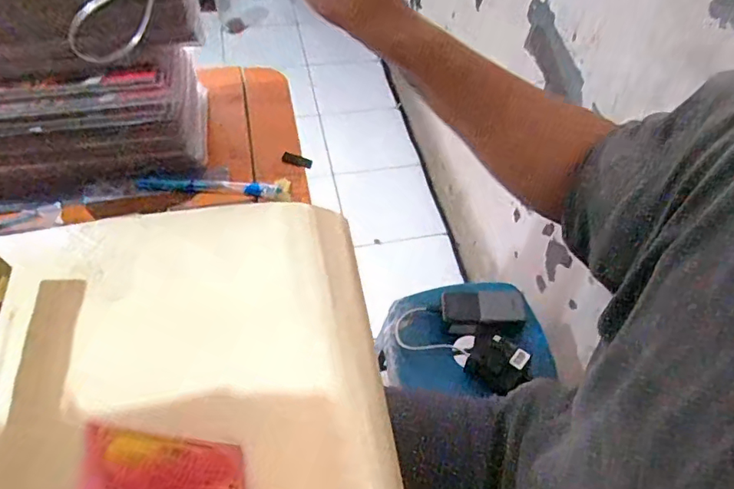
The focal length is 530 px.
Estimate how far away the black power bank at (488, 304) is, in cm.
81.9
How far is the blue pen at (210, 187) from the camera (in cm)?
49.6
